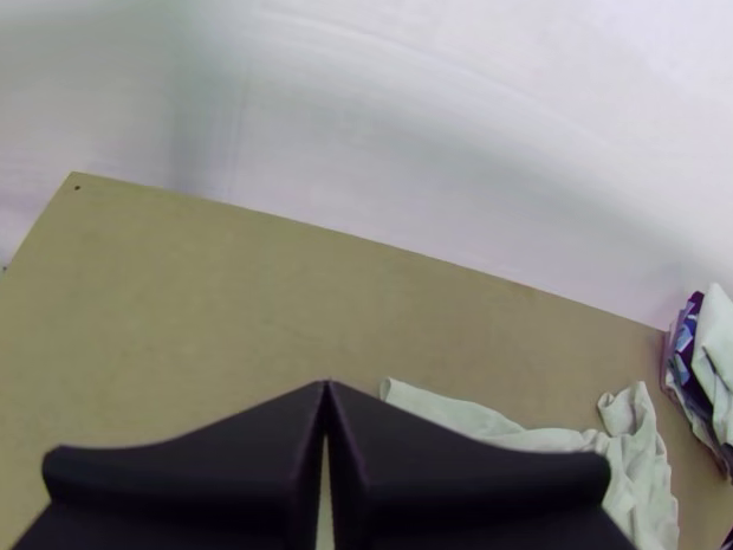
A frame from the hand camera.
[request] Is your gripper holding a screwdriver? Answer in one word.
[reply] No
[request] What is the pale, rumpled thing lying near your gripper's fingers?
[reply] It is a crumpled piece of pale, greenish-white cloth.
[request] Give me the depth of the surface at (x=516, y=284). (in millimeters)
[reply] Somewhere near 529 mm.
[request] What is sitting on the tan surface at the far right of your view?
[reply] a folded stack of fabric
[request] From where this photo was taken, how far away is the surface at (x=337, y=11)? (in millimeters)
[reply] It's about 347 mm away.
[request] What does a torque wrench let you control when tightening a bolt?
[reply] how much turning force is applied
